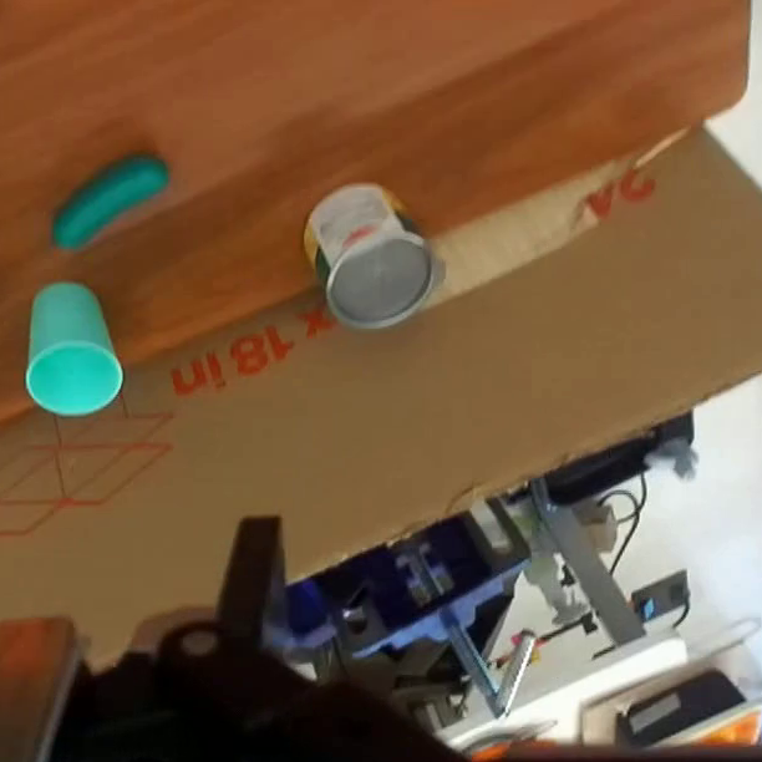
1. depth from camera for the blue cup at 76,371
Close to 0.484 m.
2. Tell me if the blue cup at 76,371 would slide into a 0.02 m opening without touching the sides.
no
